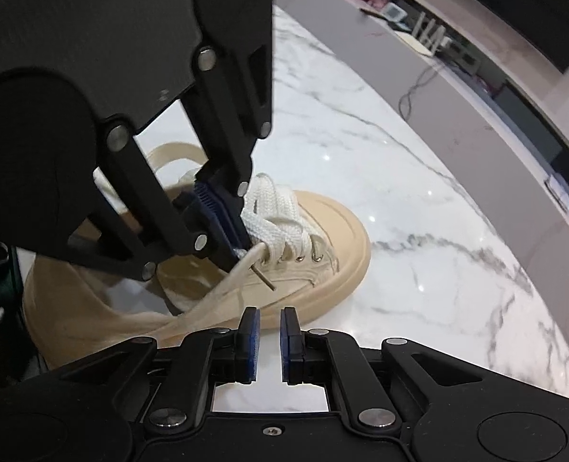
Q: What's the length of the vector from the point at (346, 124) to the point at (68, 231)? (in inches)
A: About 17in, straight-line.
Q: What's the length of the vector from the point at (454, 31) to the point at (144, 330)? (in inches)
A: About 71in, straight-line.
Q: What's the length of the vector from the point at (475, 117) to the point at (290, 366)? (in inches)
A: About 57in, straight-line.
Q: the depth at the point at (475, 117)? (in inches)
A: Somewhere near 49in.
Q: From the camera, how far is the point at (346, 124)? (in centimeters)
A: I'd say 47cm.
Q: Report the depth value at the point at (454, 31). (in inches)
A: I'd say 54in.
